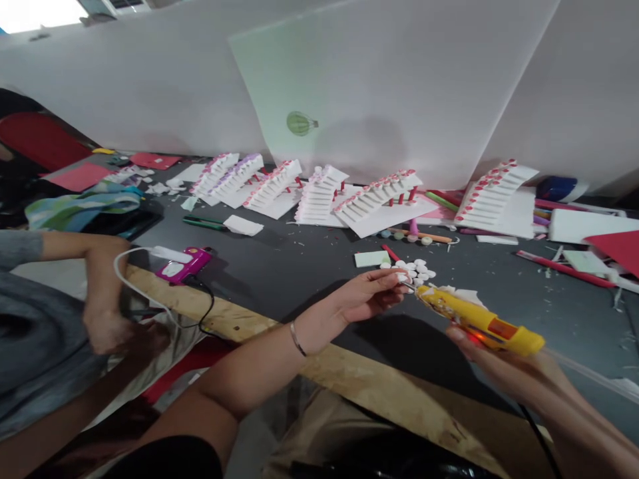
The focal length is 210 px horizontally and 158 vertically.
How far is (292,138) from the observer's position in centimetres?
52.3

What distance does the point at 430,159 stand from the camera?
42.8cm

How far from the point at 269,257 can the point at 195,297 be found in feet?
0.567

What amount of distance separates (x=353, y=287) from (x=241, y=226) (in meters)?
0.321

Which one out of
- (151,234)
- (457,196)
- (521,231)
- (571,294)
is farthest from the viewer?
(151,234)

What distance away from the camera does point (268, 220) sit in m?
0.520

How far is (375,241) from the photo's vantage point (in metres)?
0.430

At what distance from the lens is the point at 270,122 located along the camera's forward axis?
0.518 m

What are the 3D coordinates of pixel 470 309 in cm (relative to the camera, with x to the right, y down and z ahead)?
(14.5, 8.8, 19.5)

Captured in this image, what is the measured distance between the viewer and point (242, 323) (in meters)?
0.356

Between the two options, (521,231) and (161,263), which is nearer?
(521,231)

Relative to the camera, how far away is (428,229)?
43.5 centimetres

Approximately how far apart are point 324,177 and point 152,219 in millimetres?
513

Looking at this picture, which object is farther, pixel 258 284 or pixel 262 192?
pixel 262 192

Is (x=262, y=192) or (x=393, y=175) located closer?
(x=393, y=175)

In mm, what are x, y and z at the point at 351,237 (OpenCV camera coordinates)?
(69, -6, 446)

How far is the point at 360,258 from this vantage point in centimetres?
40.4

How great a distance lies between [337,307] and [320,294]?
0.085 meters

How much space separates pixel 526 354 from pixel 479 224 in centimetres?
31.0

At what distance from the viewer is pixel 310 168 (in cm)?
57.3

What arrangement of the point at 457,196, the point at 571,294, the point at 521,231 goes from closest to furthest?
the point at 571,294, the point at 521,231, the point at 457,196

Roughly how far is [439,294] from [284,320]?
0.826 feet

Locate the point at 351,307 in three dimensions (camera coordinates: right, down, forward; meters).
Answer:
(0.045, 0.125, 0.286)
